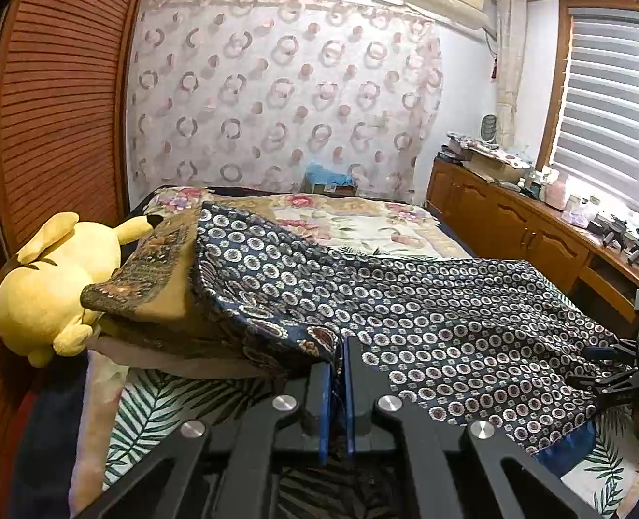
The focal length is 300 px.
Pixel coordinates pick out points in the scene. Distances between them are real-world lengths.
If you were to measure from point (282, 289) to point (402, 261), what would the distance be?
210 millimetres

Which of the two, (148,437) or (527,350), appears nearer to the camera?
(148,437)

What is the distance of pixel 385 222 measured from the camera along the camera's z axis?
134.0cm

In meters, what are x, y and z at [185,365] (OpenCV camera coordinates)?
(-0.113, 0.087, 0.219)

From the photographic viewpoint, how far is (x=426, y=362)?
26.7 centimetres

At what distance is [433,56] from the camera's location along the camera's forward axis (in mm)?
1712

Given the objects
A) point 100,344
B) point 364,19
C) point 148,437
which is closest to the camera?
point 148,437

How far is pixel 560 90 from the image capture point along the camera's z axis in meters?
1.249

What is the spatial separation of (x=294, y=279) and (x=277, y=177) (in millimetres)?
1843

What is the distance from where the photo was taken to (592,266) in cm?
94.0

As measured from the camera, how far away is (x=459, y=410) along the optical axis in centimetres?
21.4

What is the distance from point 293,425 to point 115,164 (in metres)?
1.230

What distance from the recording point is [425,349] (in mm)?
284

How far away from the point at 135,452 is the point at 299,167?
6.636 feet

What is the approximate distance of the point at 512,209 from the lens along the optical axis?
1435 millimetres

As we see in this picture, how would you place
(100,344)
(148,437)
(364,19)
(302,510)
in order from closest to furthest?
(302,510), (148,437), (100,344), (364,19)

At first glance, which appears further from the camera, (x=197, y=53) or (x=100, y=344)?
(x=197, y=53)

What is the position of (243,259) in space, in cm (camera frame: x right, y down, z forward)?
(-7.0, -0.1, 26.9)

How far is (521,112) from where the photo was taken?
1.621m

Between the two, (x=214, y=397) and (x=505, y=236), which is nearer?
(x=214, y=397)

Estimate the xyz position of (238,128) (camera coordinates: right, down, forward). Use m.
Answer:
(-0.548, -0.872, 1.793)

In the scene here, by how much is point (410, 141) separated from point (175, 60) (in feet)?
5.846

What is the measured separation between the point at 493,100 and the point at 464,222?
3.654ft
